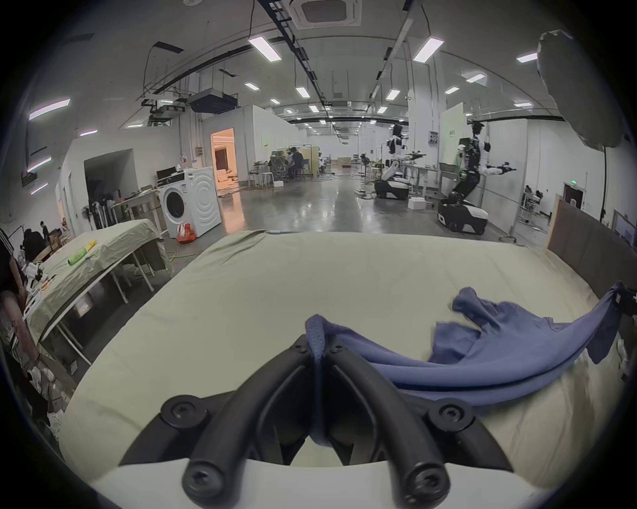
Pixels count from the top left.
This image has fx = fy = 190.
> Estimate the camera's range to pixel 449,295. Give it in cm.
around 41 cm
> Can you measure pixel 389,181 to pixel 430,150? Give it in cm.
around 279 cm
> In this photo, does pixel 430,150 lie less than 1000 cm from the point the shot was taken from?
yes
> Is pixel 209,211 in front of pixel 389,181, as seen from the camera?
yes
